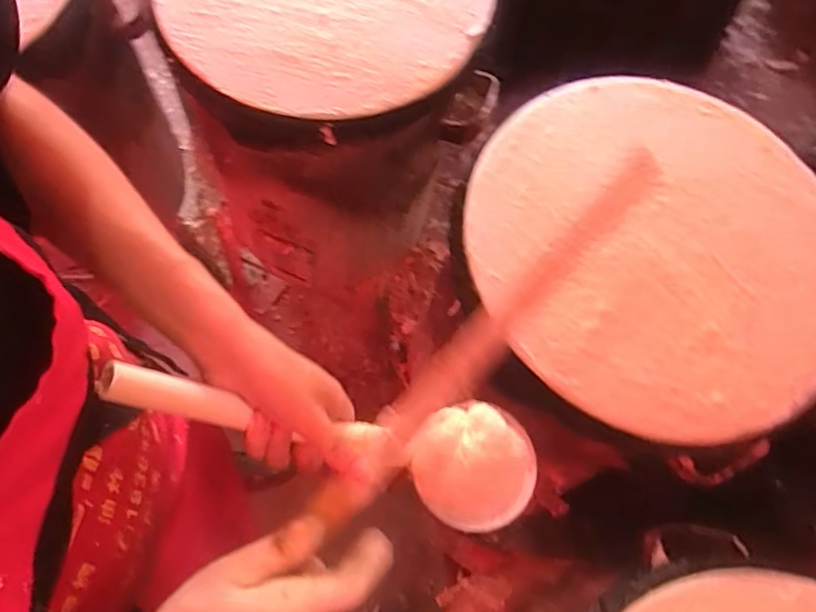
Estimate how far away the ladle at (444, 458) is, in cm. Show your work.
Opposite edges: (110, 363), (523, 514)
Actual span ≈ 29.9 cm
Span in the image = √((523 − 110)² + (514 − 363)²) = 440 px
Focal length ≈ 590 px
Distance from the camera = focal length × actual span / span in the image = 590 × 29.9 / 440 = 40.1 cm
